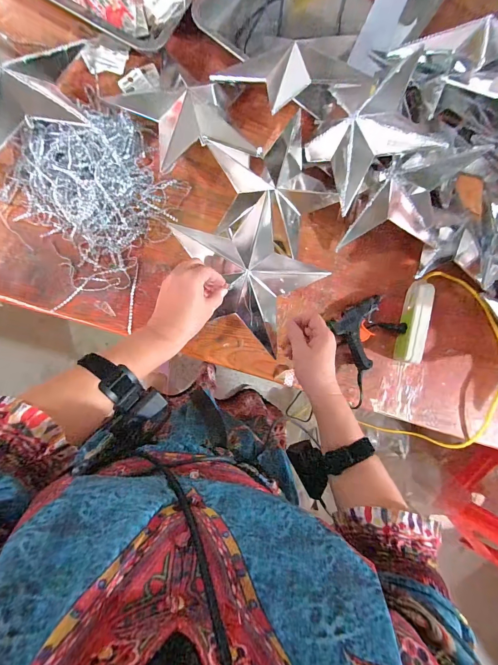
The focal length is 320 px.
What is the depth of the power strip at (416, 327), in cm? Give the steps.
Endpoints: (423, 280), (406, 363)
Real size ~ 15.3 cm
Apparent size = sqrt((423 - 406)**2 + (363 - 280)**2) = 85 px
Depth = focal length * real size / apparent size = 320 * 15.3 / 85 = 57.6 cm
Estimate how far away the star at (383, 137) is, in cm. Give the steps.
Endpoints: (419, 49), (343, 216)
Real size ~ 29.8 cm
Apparent size = sqrt((419 - 343)**2 + (216 - 49)**2) = 183 px
Depth = focal length * real size / apparent size = 320 * 29.8 / 183 = 52.1 cm
